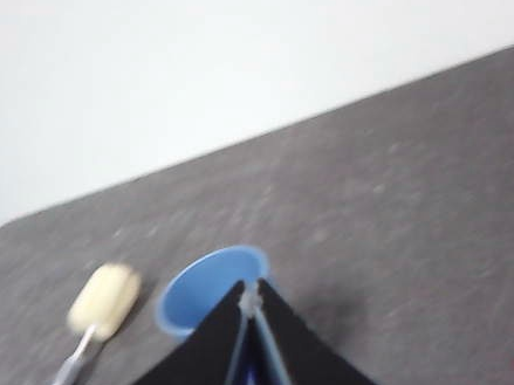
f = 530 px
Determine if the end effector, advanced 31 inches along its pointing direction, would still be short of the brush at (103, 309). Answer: No.
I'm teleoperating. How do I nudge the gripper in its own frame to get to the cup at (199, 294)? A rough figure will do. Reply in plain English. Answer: To bring the fingertips to the cup at (199, 294), the gripper must move 1 inch to the left, 5 inches down and 9 inches forward.
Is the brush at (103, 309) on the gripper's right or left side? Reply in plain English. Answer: The side of the gripper that the brush at (103, 309) is on is the left.
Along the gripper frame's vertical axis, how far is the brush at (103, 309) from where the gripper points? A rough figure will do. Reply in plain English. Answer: The gripper's vertical error to the brush at (103, 309), expressed in its own frame, is 9 inches down.
